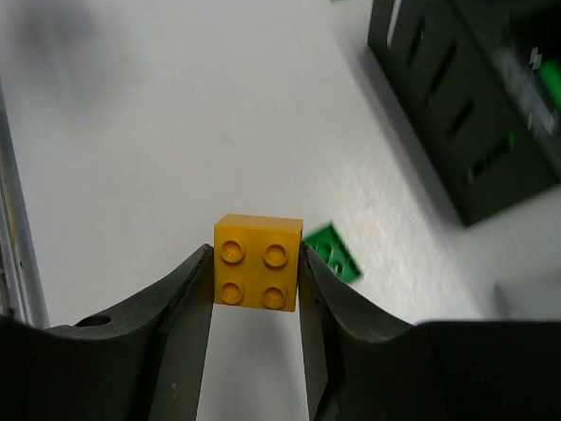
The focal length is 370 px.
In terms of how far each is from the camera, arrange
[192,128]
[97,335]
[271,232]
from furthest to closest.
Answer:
[192,128], [271,232], [97,335]

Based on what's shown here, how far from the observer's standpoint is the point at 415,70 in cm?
26.9

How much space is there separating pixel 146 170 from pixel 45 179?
10.5 centimetres

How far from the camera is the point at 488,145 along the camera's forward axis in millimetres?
216

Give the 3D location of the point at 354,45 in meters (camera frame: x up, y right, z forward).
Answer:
(0.151, 0.067, 0.341)

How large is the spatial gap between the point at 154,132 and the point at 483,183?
0.909ft

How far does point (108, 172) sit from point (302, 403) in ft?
0.86

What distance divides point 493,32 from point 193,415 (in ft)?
0.71

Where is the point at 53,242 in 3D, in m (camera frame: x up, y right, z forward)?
(-0.029, -0.209, 0.336)

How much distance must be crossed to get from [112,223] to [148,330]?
0.967 feet

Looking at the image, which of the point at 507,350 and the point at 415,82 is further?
the point at 415,82

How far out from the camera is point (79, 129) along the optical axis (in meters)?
0.36

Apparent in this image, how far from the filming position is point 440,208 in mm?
300

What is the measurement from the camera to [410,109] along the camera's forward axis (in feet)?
1.00

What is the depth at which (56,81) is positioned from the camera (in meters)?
0.38

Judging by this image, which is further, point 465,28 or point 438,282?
point 438,282

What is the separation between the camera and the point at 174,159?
1.112 ft

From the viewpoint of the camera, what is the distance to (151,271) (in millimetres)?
319

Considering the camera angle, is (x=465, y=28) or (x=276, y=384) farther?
(x=276, y=384)

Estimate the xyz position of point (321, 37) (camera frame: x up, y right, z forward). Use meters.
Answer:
(0.161, 0.038, 0.347)

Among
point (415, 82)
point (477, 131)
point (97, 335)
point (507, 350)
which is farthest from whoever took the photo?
point (415, 82)

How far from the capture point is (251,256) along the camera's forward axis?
136mm

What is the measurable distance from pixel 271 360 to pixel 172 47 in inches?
12.05
